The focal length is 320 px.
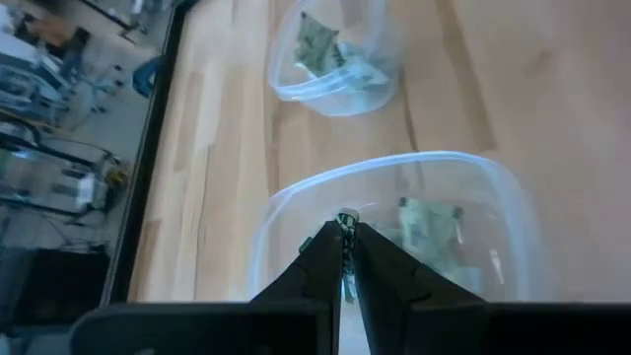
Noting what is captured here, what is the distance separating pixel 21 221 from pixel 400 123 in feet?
13.108

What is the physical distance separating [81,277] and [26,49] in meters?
2.909

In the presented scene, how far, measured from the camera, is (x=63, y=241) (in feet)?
8.683

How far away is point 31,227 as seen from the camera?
9.611 ft

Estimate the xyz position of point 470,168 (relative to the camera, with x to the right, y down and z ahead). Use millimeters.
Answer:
(85, -7, 177)

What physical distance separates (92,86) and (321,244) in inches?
188.53

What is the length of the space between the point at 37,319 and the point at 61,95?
2771mm

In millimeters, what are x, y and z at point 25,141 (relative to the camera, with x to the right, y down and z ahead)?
(-2664, -355, 2872)

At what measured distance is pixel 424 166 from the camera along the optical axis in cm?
19.5

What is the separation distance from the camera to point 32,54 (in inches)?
136.07

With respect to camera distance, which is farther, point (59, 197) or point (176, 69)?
point (59, 197)

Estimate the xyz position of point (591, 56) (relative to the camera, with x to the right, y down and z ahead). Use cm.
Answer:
(13.7, -6.2, 15.8)

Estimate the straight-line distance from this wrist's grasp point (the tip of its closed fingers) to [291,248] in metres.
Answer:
0.137

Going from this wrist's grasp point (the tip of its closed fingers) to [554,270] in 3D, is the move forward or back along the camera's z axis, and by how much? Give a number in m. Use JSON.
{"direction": "forward", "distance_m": 0.031}

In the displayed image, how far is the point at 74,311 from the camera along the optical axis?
2061mm

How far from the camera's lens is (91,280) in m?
2.187

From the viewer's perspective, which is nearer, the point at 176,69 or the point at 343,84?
the point at 343,84

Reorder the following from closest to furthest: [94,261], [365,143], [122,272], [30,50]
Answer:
[365,143], [122,272], [94,261], [30,50]

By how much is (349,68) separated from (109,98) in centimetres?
448.4

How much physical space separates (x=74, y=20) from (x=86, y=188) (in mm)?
2418

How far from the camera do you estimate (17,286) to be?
1928mm

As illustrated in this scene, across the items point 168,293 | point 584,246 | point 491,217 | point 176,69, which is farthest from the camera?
point 176,69

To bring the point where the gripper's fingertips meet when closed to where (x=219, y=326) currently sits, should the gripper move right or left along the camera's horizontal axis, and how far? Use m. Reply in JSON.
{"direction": "left", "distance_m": 0.021}

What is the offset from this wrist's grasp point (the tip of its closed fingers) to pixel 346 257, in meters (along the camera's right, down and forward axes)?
(-0.002, 0.003, -0.017)

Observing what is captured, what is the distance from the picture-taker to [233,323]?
0.114ft

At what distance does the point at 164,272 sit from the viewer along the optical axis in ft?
1.106

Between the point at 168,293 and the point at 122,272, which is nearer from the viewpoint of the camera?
the point at 168,293
